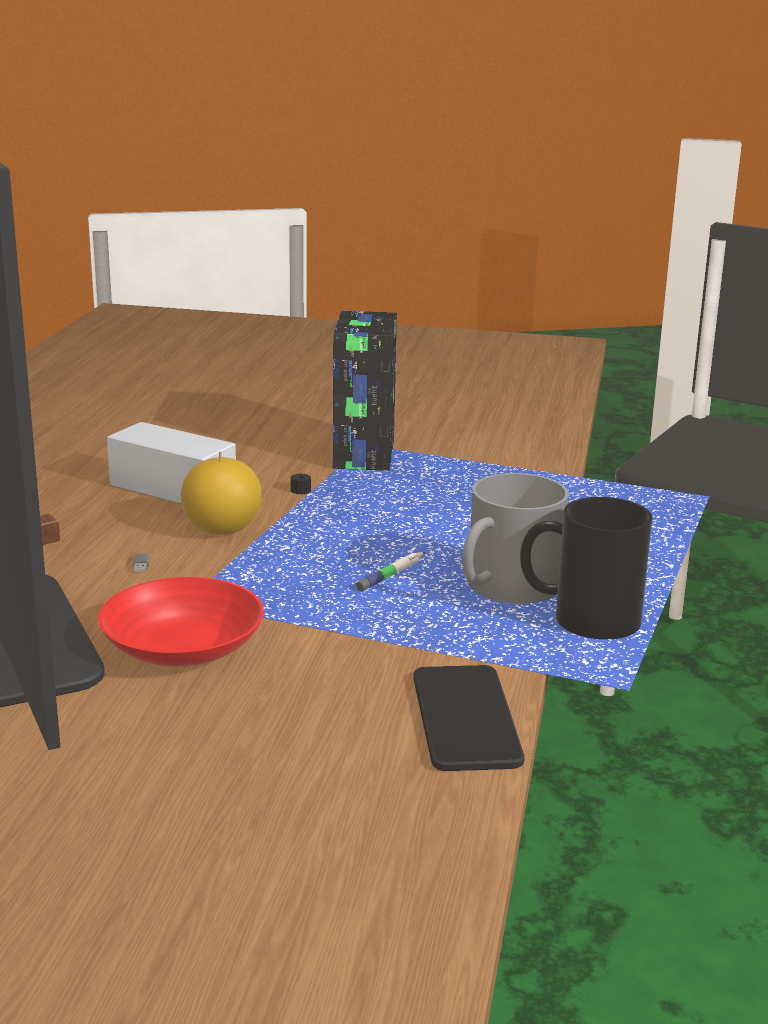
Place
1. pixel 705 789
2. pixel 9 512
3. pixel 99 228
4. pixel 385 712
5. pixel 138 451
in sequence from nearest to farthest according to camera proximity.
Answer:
pixel 9 512 < pixel 385 712 < pixel 138 451 < pixel 705 789 < pixel 99 228

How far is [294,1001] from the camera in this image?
2.614ft

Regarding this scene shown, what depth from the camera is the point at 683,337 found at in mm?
3494

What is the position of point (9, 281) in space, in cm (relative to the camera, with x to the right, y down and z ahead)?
(-21.3, -13.1, 77.3)

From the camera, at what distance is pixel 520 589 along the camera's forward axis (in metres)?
1.267

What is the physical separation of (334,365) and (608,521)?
1.393 ft

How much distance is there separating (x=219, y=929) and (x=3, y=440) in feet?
1.111

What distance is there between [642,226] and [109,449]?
3.817 meters

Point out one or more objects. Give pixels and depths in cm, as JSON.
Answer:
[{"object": "bowl", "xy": [181, 620], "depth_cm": 122.0}, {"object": "box", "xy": [364, 390], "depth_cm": 154.2}]

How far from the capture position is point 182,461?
1455mm

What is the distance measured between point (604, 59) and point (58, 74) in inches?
72.75

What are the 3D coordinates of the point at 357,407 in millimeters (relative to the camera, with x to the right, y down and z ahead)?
(-30, -119, 1550)

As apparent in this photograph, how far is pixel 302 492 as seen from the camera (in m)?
1.508

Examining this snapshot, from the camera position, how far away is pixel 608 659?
1178mm

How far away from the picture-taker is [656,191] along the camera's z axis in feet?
16.190

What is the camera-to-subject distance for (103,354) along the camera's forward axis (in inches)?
78.19

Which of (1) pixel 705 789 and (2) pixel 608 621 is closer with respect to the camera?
(2) pixel 608 621

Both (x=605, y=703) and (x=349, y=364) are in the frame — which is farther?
(x=605, y=703)
